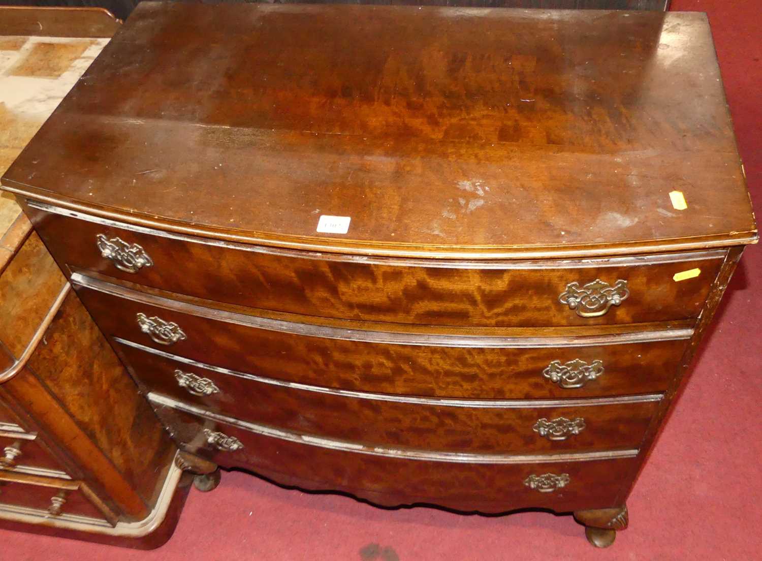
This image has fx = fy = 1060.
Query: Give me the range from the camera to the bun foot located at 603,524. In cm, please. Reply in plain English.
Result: The distance between the lens and the bun foot located at 603,524 is 187.4 centimetres.
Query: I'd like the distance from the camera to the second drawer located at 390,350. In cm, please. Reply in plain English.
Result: The depth of the second drawer located at 390,350 is 151.2 centimetres.
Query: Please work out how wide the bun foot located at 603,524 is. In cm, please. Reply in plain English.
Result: The estimated width of the bun foot located at 603,524 is 8.0 centimetres.
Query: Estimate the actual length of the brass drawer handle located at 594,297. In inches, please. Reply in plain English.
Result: The real-world length of the brass drawer handle located at 594,297 comes to approximately 3.7 inches.
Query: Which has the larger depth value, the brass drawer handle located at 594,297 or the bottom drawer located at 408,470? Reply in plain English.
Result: Of the pair the brass drawer handle located at 594,297 and the bottom drawer located at 408,470, the one farther out is the bottom drawer.
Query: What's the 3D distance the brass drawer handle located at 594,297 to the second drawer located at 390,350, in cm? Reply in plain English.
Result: The brass drawer handle located at 594,297 and the second drawer located at 390,350 are 30.2 centimetres apart.
